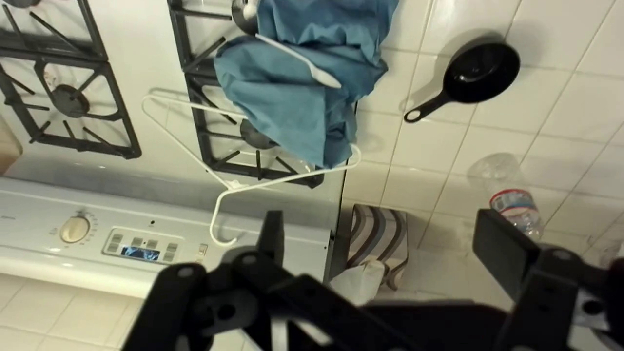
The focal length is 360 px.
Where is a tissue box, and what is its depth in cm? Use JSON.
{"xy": [378, 243], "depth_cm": 69.4}
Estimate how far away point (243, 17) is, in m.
0.529
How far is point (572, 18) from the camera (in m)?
0.473
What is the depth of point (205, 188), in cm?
84.5
